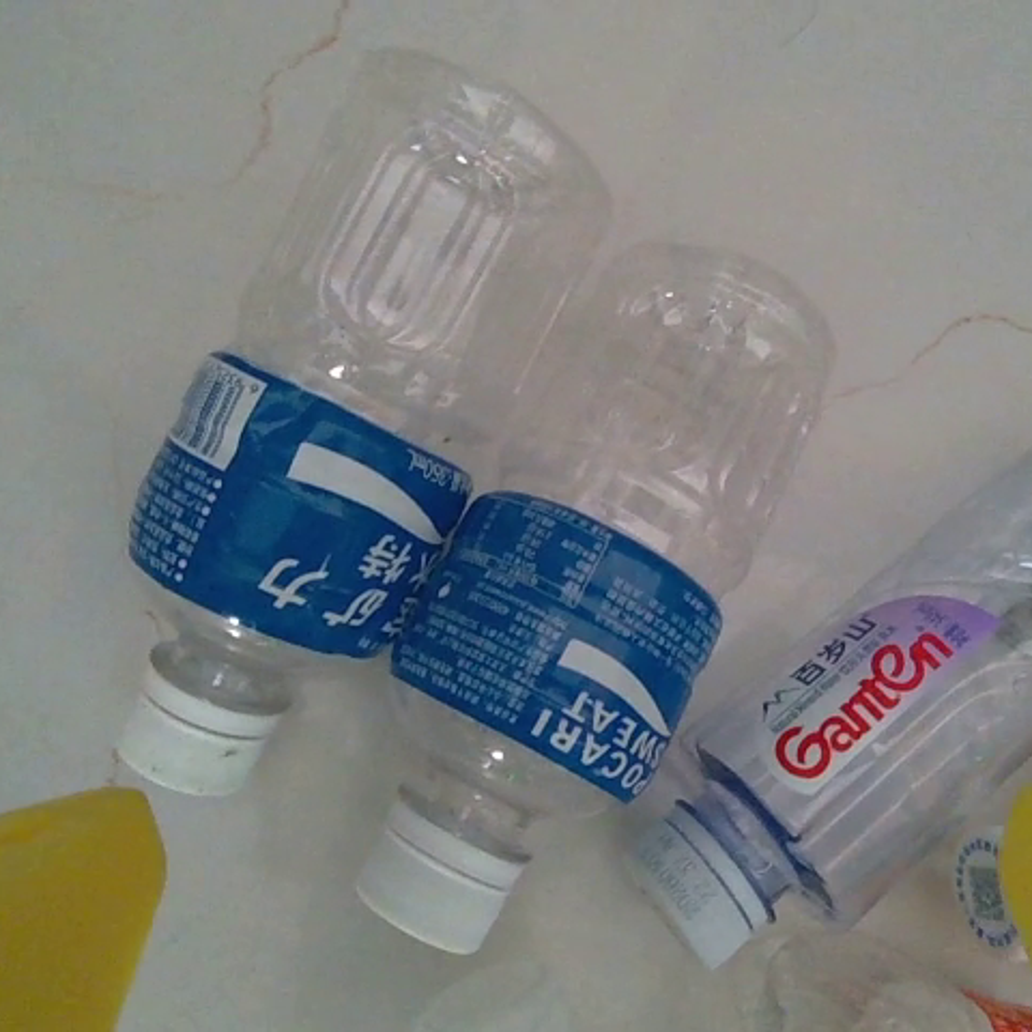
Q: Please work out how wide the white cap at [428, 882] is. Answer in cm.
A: around 2.0 centimetres
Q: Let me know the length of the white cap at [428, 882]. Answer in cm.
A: around 2.9 centimetres
